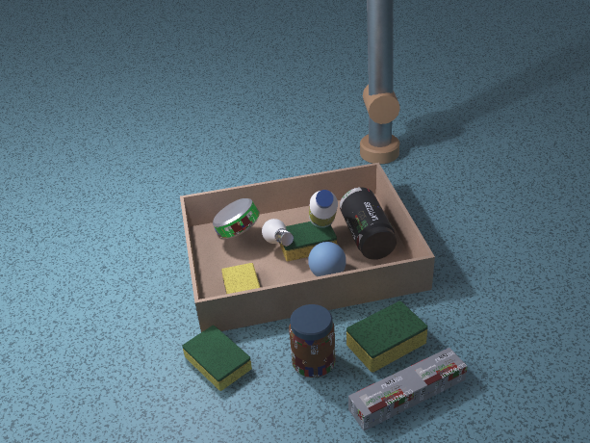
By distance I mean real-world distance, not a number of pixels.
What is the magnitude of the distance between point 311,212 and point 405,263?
0.630 ft

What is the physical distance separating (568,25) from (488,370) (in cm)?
138.9

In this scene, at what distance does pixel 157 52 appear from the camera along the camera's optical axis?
2017 mm

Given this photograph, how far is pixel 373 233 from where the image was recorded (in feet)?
3.839

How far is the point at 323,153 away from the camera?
151.5 cm

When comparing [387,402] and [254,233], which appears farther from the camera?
[254,233]

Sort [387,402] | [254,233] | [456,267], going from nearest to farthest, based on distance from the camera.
[387,402] < [456,267] < [254,233]

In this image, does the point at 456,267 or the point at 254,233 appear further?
the point at 254,233

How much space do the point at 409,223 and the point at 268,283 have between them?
0.897 ft

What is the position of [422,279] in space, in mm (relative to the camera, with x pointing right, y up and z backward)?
(216, -99, -1130)

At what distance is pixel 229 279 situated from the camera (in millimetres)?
1158

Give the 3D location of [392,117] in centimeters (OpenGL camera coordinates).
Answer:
(20.5, 21.9, -140.1)

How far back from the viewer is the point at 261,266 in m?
1.219

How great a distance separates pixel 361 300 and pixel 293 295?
4.89 inches

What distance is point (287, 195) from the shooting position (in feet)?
4.365

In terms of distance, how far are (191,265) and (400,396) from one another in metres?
0.411

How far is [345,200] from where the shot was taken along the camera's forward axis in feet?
4.153

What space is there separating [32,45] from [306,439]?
66.70 inches

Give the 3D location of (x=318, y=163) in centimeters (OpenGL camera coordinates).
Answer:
(5.2, 13.0, -148.5)

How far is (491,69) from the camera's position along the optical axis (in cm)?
179.9

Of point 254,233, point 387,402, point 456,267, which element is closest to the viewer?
point 387,402

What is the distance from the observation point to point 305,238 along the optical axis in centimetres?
122.3
